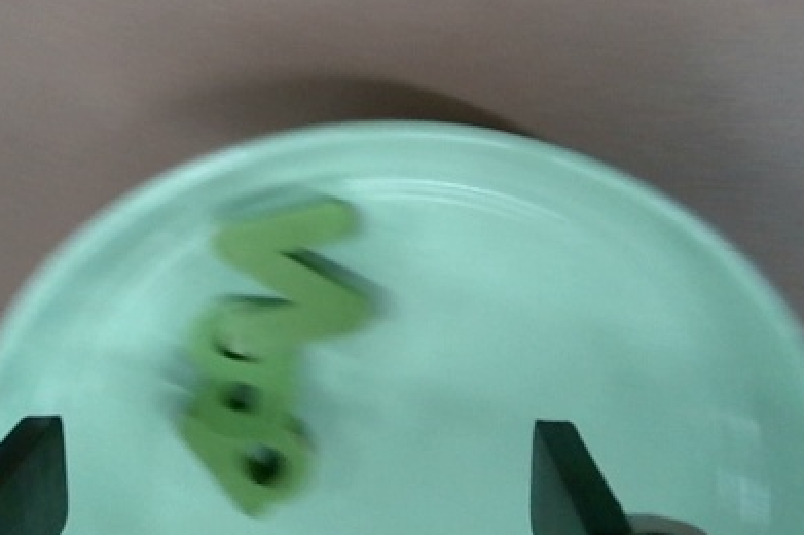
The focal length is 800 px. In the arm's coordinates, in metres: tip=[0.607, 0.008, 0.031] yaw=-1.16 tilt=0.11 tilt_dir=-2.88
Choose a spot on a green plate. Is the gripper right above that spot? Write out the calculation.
Green plate: pixel (550, 289)
Going straight down, the gripper lands at: (307, 391)
Offset right in the picture ≈ 0.057 m
Offset up in the picture ≈ 0.026 m
Picture right, in the arm's axes = (cos(yaw), sin(yaw)) = (cos(-1.16), sin(-1.16)) = (0.399, -0.917)
Picture up, in the arm's axes = (-sin(yaw), cos(yaw)) = (0.917, 0.399)
Move = offset right * picture right + offset up * picture up = 0.057 * (0.399, -0.917) + 0.026 * (0.917, 0.399) = (0.047, -0.042) m
Goal = tip + move = (0.607, 0.008) + (0.047, -0.042) = (0.654, -0.034) m
Length of the move = sqrt(0.047^2 + (-0.042)^2) = 0.063 m
Lined up (within 0.02 m)? 0.063 >= 0.02, so no
